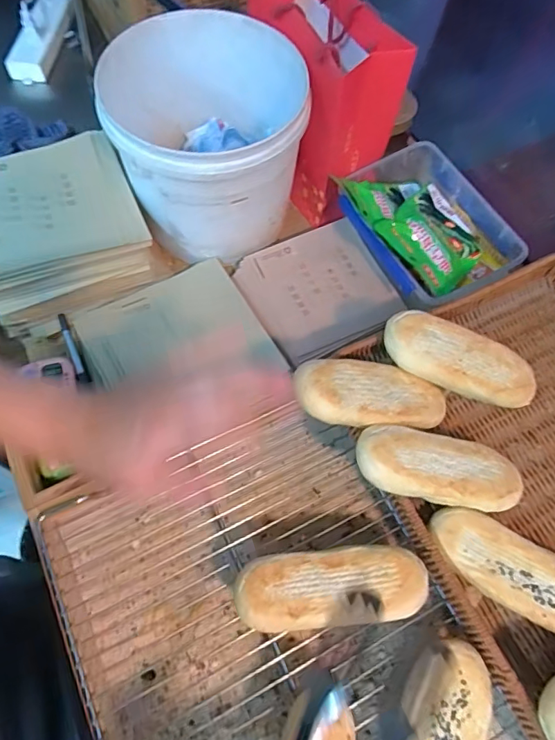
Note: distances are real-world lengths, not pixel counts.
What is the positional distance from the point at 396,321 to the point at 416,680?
296 millimetres

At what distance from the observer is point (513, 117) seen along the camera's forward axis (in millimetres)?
1992

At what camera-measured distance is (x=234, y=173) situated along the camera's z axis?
0.496m

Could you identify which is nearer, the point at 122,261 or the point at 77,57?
the point at 122,261

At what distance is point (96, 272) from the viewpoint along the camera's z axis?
558mm

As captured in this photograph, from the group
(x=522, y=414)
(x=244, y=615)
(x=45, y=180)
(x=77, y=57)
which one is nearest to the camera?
(x=244, y=615)

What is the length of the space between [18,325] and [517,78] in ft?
6.796

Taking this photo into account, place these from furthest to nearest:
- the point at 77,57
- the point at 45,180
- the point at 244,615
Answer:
1. the point at 77,57
2. the point at 45,180
3. the point at 244,615

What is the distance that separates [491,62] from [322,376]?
1995mm

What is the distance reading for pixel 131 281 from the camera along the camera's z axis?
1.950 feet

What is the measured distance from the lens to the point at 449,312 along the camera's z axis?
52.2 centimetres

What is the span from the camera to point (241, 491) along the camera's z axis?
0.521 meters

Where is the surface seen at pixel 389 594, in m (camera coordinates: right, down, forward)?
(0.091, 0.183, 0.412)

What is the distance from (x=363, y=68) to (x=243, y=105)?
194mm

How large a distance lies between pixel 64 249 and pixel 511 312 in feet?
1.611

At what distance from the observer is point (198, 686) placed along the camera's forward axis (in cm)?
44.4

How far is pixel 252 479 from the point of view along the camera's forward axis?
524mm

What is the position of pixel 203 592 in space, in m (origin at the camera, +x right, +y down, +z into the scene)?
(-0.071, 0.211, 0.480)

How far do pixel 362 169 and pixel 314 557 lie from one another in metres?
0.467

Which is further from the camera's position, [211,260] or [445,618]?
[211,260]

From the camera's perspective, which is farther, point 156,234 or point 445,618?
point 156,234

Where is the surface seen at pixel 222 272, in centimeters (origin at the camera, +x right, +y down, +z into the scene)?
(-6.9, -12.1, 63.0)

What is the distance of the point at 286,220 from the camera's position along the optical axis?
0.694 meters
